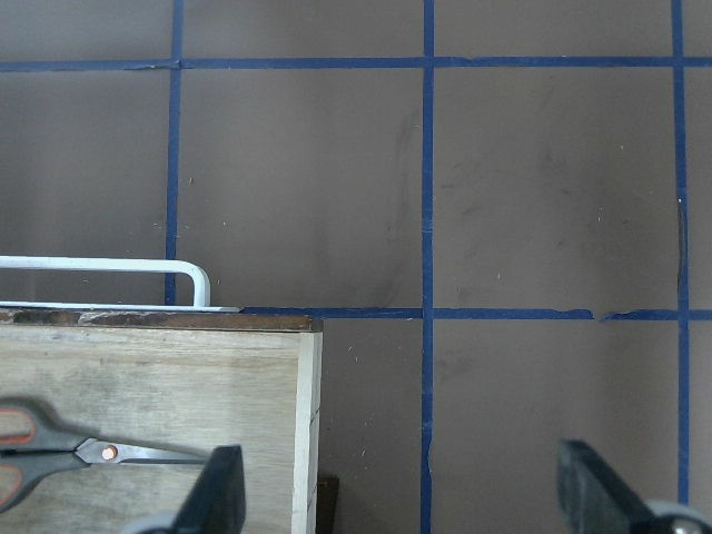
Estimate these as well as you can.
distance from fingertips to the handle at (204, 289) (centimeters)	21.7
